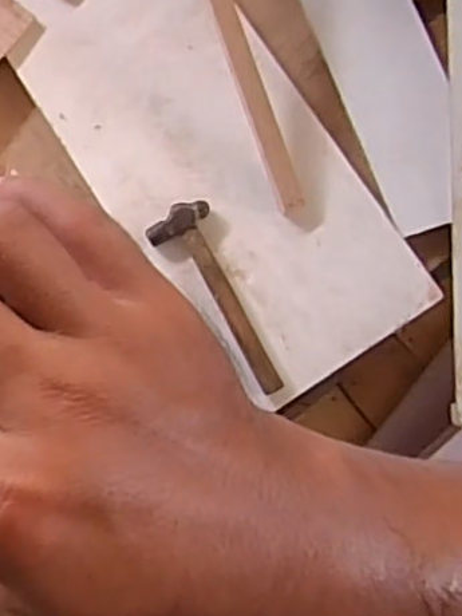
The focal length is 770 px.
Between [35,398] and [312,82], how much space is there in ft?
2.086

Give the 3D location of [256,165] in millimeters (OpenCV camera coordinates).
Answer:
(24, -135, 717)

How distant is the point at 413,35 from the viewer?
2.382 ft

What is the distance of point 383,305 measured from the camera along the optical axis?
28.34 inches

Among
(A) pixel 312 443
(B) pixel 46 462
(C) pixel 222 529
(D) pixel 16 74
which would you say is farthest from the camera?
(D) pixel 16 74

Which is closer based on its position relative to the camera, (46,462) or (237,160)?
(46,462)

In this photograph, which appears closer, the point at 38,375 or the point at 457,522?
the point at 38,375

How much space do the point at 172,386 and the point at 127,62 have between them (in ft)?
1.910

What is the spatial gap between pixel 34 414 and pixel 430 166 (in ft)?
2.030

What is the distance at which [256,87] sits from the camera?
0.677 m

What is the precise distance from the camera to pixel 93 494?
18.1cm

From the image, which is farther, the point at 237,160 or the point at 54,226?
the point at 237,160

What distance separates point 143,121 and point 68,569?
0.587m

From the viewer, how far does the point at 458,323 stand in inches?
29.13

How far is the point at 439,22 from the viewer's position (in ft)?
2.364

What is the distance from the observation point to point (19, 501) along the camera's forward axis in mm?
173

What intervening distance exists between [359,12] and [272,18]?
88 mm

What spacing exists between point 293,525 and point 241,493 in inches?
0.77

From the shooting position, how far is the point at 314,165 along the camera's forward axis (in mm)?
723

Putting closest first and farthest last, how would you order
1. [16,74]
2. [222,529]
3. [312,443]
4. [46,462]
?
[46,462], [222,529], [312,443], [16,74]

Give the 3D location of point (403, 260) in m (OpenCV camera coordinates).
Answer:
(0.158, -0.045, 0.724)

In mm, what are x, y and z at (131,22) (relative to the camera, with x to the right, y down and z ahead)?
(-97, -280, 720)

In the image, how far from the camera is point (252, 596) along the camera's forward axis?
212 millimetres
